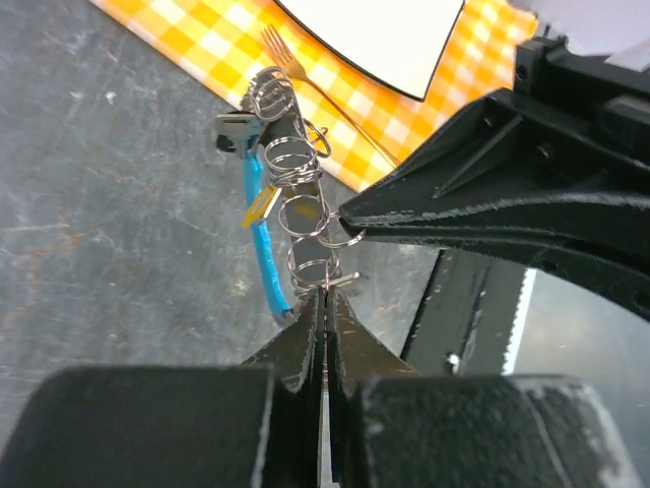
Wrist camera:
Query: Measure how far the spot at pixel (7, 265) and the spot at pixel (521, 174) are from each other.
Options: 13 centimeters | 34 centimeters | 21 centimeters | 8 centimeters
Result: 34 centimeters
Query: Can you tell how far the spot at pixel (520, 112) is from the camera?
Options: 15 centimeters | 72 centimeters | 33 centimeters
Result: 15 centimeters
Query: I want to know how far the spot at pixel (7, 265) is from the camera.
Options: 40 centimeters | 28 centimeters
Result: 28 centimeters
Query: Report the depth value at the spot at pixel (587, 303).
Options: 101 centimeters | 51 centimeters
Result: 51 centimeters
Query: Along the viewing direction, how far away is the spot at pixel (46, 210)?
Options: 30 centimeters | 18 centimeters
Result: 30 centimeters
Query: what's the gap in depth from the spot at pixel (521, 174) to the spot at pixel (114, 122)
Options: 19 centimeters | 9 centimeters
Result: 19 centimeters
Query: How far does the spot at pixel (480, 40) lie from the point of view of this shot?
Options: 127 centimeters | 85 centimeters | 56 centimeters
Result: 56 centimeters
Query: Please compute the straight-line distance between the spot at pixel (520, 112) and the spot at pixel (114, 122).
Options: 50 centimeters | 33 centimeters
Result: 33 centimeters
